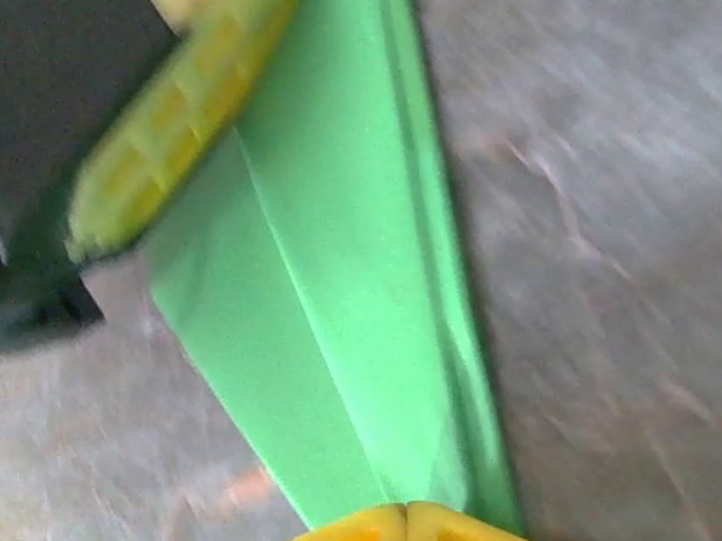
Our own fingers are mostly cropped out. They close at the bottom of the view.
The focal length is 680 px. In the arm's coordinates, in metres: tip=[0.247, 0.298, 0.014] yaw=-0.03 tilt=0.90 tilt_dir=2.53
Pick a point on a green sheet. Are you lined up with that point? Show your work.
Green sheet: at (310, 287)
Spot straight below the gripper: (441, 529)
Gap right in the image ≈ -0.029 m
Gap up in the image ≈ 0.034 m
Image right, in the arm's axes = (cos(yaw), sin(yaw)) = (cos(-0.03), sin(-0.03)) = (1.000, -0.030)
Image up, in the arm's axes = (-sin(yaw), cos(yaw)) = (0.030, 1.000)
Move = gap right × image right + gap up × image up = -0.029 × (1.000, -0.030) + 0.034 × (0.030, 1.000) = (-0.028, 0.035) m
Target = tip + move = (0.247, 0.298) + (-0.028, 0.035) = (0.219, 0.333) m
Distance to move = √((-0.028)² + 0.035²) = 0.045 m
Lined up (within 0.02 m)? 0.045 ≥ 0.02, so no
